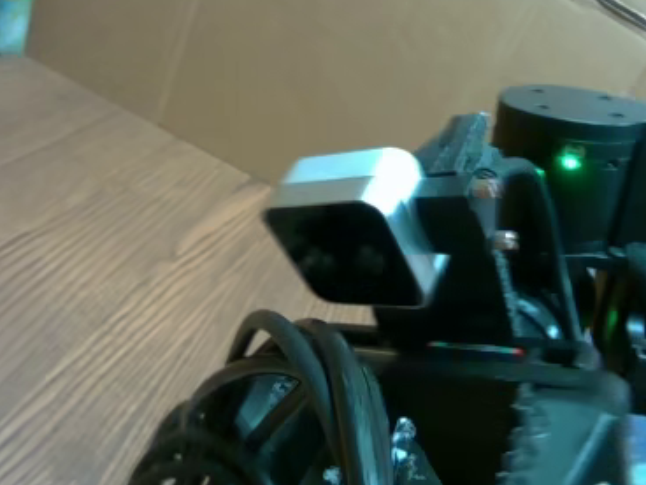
Can you tell me whether the spot at pixel (592, 192) or the spot at pixel (471, 192) is closer to the camera?
[A] the spot at pixel (471, 192)
[B] the spot at pixel (592, 192)
=> A
Pick the nearer of the spot at pixel (95, 201) and the spot at pixel (474, 185).
[A] the spot at pixel (474, 185)
[B] the spot at pixel (95, 201)
=> A
From the camera's point of view, which is nearer: the spot at pixel (350, 4) or the spot at pixel (522, 120)?
[A] the spot at pixel (350, 4)
[B] the spot at pixel (522, 120)
=> B
